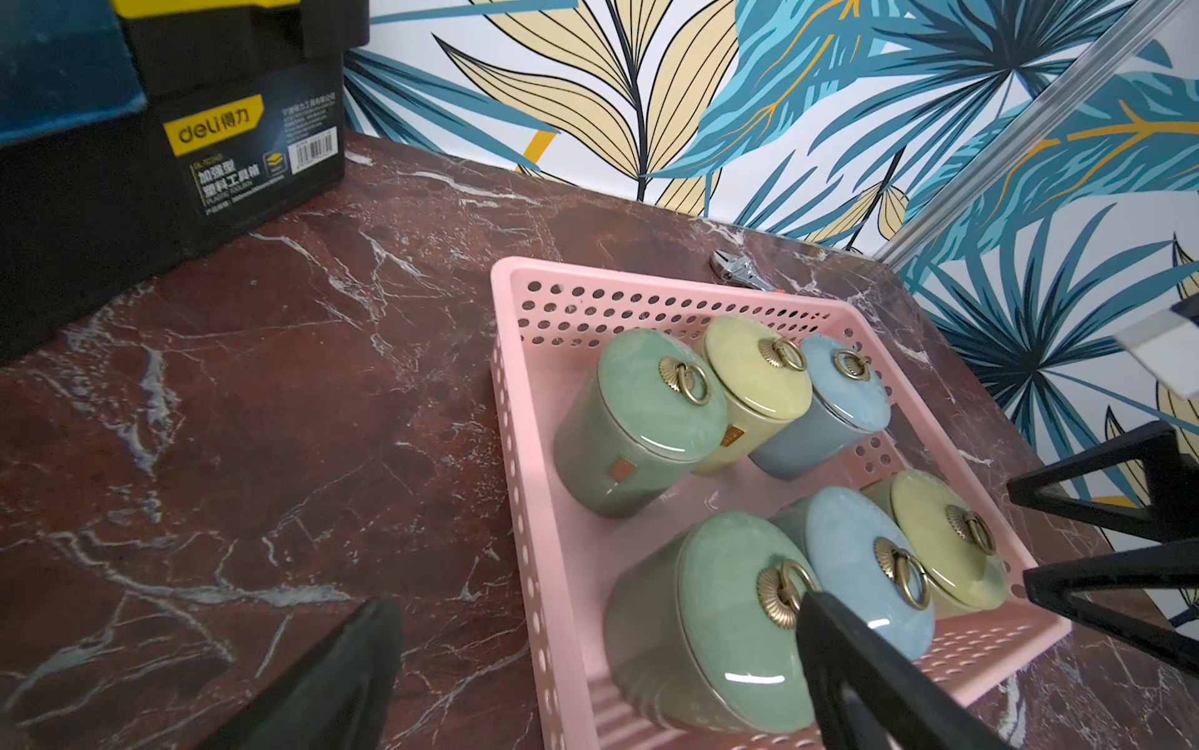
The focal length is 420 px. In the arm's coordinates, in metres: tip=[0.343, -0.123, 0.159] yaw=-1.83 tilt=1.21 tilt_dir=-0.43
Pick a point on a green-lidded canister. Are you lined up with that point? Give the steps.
Green-lidded canister: at (759, 365)
Going straight down, the gripper lands at: (473, 684)
Offset right in the image ≈ 0.129 m
Offset up in the image ≈ 0.149 m
Image right, in the arm's axes = (cos(yaw), sin(yaw)) = (cos(-1.83), sin(-1.83)) = (-0.256, -0.967)
Image up, in the arm's axes = (-sin(yaw), cos(yaw)) = (0.967, -0.256)
Move = offset right * image right + offset up * image up = 0.129 * (-0.256, -0.967) + 0.149 * (0.967, -0.256) = (0.111, -0.163) m
New position = tip + move = (0.343, -0.123) + (0.111, -0.163) = (0.454, -0.286) m
Length of the move = sqrt(0.111^2 + (-0.163)^2) = 0.197 m
Lined up (within 0.02 m)? 0.197 >= 0.02, so no
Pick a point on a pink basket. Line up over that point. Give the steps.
Pink basket: at (564, 308)
Going straight down, the gripper lands at: (473, 684)
Offset right in the image ≈ 0.013 m
Offset up in the image ≈ 0.189 m
Image right, in the arm's axes = (cos(yaw), sin(yaw)) = (cos(-1.83), sin(-1.83)) = (-0.256, -0.967)
Image up, in the arm's axes = (-sin(yaw), cos(yaw)) = (0.967, -0.256)
Move = offset right * image right + offset up * image up = 0.013 * (-0.256, -0.967) + 0.189 * (0.967, -0.256) = (0.179, -0.061) m
New position = tip + move = (0.343, -0.123) + (0.179, -0.061) = (0.522, -0.184) m
Length of the move = sqrt(0.179^2 + (-0.061)^2) = 0.189 m
Lined up before moving (within 0.02 m)? 0.189 >= 0.02, so no
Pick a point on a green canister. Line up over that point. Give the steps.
Green canister: at (643, 425)
Going straight down, the gripper lands at: (473, 684)
Offset right in the image ≈ 0.049 m
Offset up in the image ≈ 0.093 m
Image right, in the arm's axes = (cos(yaw), sin(yaw)) = (cos(-1.83), sin(-1.83)) = (-0.256, -0.967)
Image up, in the arm's axes = (-sin(yaw), cos(yaw)) = (0.967, -0.256)
Move = offset right * image right + offset up * image up = 0.049 * (-0.256, -0.967) + 0.093 * (0.967, -0.256) = (0.077, -0.071) m
New position = tip + move = (0.343, -0.123) + (0.077, -0.071) = (0.420, -0.194) m
Length of the move = sqrt(0.077^2 + (-0.071)^2) = 0.105 m
Lined up before moving (within 0.02 m)? 0.105 >= 0.02, so no
